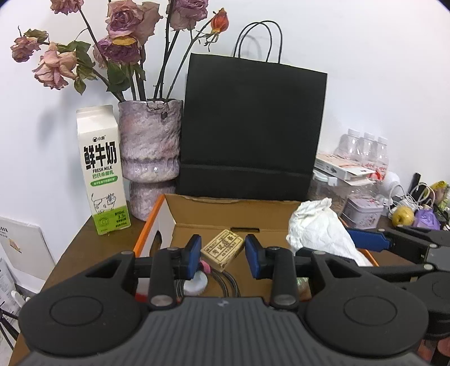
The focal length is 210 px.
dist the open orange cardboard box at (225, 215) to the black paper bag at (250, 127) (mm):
172
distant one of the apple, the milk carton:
apple
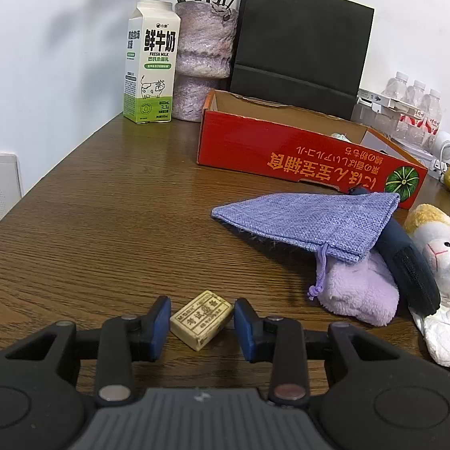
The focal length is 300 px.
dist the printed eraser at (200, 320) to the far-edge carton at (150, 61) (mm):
457
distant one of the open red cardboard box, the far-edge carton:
far-edge carton
